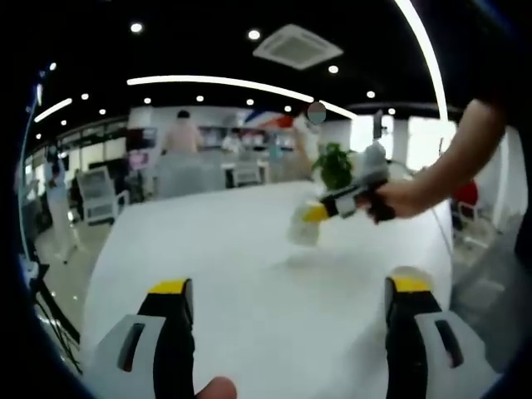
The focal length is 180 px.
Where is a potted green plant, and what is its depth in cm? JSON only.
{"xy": [335, 164], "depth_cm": 78.7}
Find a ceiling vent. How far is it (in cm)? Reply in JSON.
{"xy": [298, 53], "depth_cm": 181.6}
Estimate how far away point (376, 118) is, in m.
1.861
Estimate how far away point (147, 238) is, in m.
0.435
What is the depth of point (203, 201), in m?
0.859
